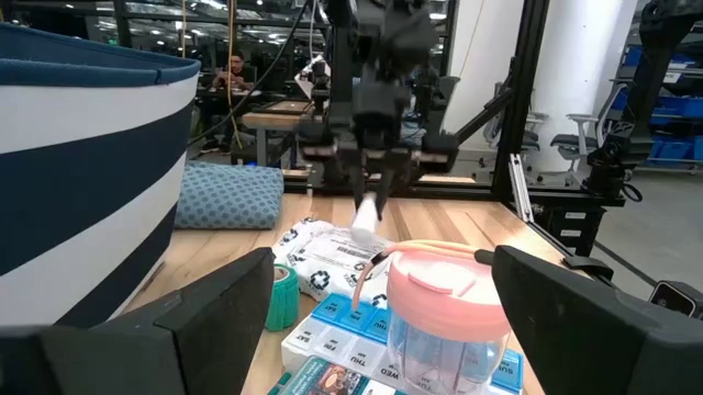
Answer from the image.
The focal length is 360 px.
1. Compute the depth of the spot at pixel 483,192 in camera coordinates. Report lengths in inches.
About 31.2 in from the camera.
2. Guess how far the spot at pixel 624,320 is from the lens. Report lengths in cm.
6.2 cm, roughly.
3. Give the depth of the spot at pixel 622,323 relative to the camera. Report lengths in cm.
The depth is 6.2 cm.
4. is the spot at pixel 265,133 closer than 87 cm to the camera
No.
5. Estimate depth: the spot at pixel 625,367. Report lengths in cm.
The camera is 6.1 cm from the spot at pixel 625,367.
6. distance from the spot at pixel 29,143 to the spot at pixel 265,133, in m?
My estimate is 2.005 m.
